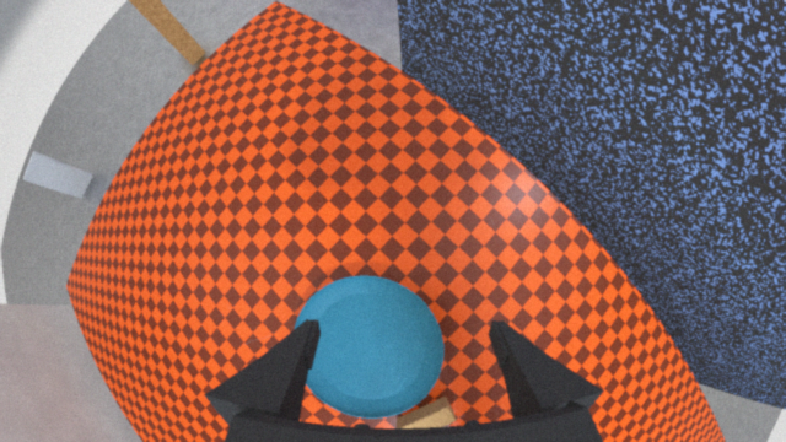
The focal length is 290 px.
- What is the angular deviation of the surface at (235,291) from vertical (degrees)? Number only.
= 90
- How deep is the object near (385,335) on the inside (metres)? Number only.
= 0.010
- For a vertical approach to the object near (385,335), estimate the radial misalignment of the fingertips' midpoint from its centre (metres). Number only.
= 0.057
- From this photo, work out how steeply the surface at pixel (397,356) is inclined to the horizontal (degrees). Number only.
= 0
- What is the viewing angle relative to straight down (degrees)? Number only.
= 10
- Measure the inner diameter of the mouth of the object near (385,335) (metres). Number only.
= 0.135
